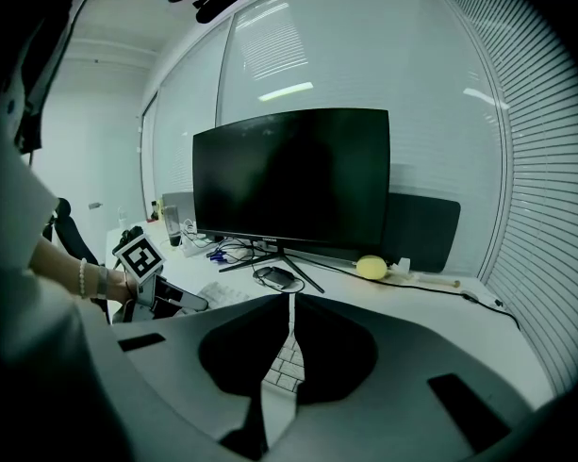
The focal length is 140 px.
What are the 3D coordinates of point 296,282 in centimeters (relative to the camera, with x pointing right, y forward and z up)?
(2.1, 39.8, -14.8)

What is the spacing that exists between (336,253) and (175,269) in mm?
589

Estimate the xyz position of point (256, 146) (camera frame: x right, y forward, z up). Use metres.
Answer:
(-0.093, 0.365, 0.239)

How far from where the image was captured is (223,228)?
46.5 cm

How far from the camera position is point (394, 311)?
0.27 m

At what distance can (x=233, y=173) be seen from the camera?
0.41m

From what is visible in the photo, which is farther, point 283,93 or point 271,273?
point 283,93

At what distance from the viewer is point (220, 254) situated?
492 millimetres

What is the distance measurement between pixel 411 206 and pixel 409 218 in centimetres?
3.8

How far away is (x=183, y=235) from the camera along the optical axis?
534mm

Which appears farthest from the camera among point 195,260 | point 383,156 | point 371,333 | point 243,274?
point 195,260

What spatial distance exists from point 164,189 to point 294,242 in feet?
4.82

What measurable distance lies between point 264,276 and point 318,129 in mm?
415

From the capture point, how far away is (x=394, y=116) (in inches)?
12.44

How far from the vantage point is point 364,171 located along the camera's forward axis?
1.019ft

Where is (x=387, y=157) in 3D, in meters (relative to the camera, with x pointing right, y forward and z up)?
(0.242, 0.285, 0.180)

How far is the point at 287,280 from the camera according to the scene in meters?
0.38

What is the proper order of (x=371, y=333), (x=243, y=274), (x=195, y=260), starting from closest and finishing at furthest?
(x=371, y=333)
(x=243, y=274)
(x=195, y=260)

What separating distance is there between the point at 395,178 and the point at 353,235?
252mm

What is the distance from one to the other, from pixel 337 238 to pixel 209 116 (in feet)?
3.15

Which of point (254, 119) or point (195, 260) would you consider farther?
point (195, 260)

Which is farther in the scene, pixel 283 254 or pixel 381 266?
pixel 283 254

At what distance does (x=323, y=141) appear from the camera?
1.041 ft
